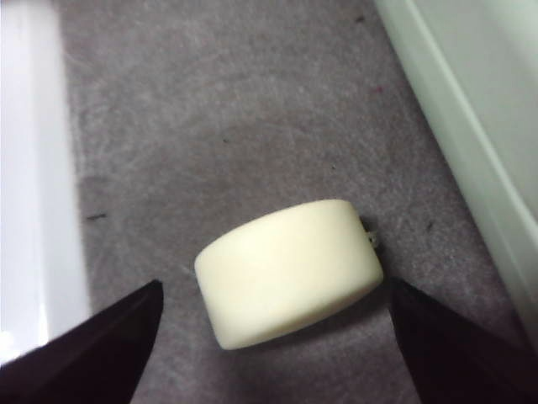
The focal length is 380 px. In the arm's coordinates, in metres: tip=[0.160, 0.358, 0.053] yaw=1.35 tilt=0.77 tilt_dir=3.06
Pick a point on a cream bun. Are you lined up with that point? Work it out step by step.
Cream bun: at (291, 273)
Going straight down, the gripper lands at: (278, 291)
Offset right in the image ≈ 0.005 m
Offset up in the image ≈ 0.004 m
Image right, in the arm's axes = (cos(yaw), sin(yaw)) = (cos(1.35), sin(1.35)) = (0.219, 0.976)
Image up, in the arm's axes = (-sin(yaw), cos(yaw)) = (-0.976, 0.219)
Move = offset right · image right + offset up · image up = 0.005 · (0.219, 0.976) + 0.004 · (-0.976, 0.219) = (-0.003, 0.006) m
New position = tip + move = (0.160, 0.358) + (-0.003, 0.006) = (0.157, 0.364) m
Distance to move = √((-0.003)² + 0.006²) = 0.007 m
Lined up (within 0.02 m)? 0.007 < 0.02, so yes
